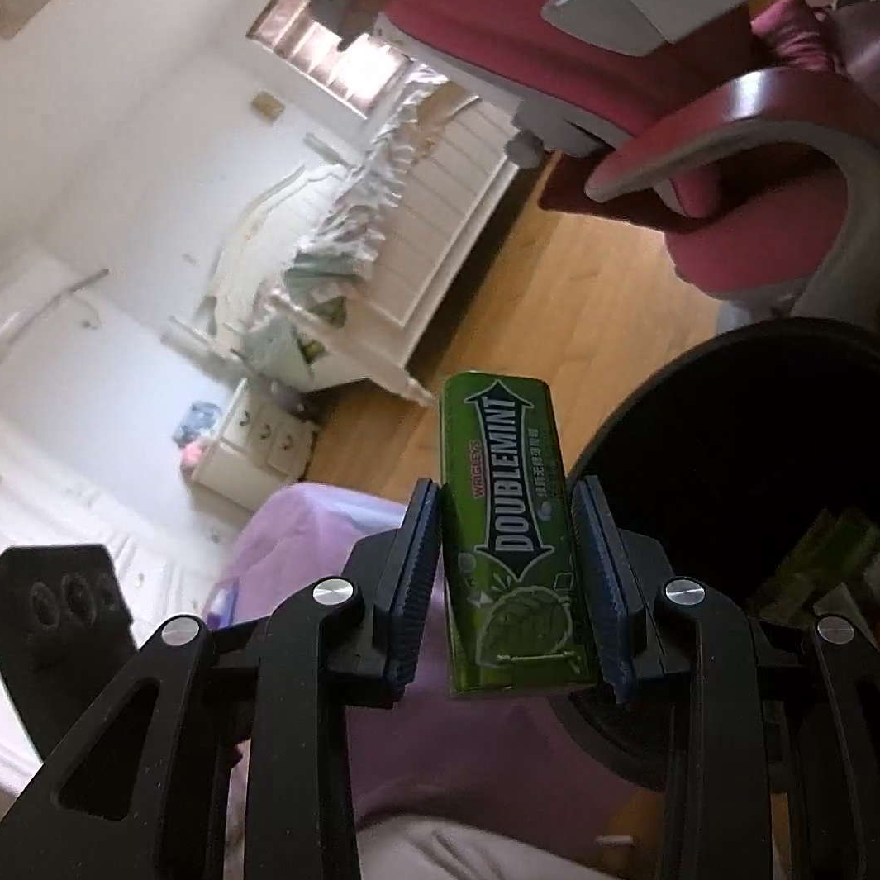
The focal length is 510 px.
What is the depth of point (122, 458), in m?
2.340
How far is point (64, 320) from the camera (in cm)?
246.3
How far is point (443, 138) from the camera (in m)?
2.028
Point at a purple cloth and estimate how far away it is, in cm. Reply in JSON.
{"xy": [499, 764], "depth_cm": 35.2}
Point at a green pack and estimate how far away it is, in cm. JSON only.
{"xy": [518, 630], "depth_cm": 9.6}
